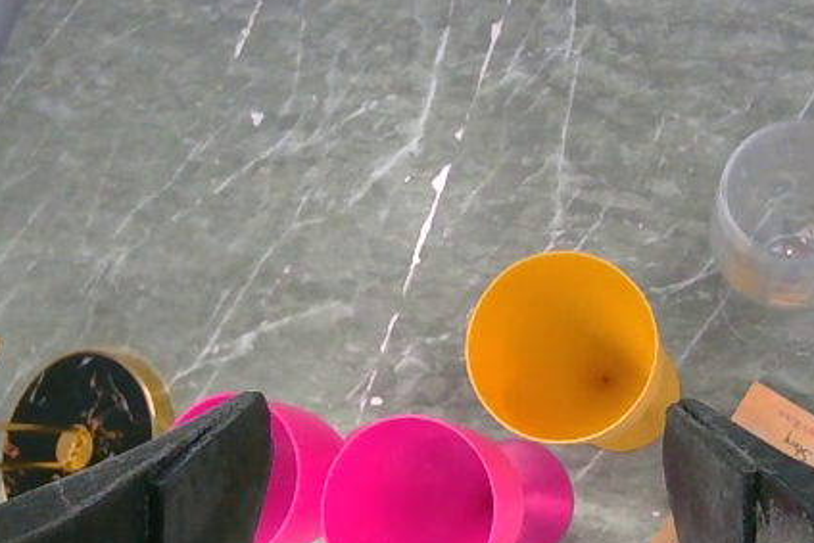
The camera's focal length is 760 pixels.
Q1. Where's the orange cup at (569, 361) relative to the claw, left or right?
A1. right

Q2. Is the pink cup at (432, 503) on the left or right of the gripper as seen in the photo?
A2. left

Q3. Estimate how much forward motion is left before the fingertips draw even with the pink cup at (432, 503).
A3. 3.9 in

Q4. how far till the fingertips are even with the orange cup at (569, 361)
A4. 6.3 in

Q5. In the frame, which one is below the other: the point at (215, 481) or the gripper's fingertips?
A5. the point at (215, 481)

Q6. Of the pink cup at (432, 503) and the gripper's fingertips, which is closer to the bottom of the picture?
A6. the pink cup at (432, 503)

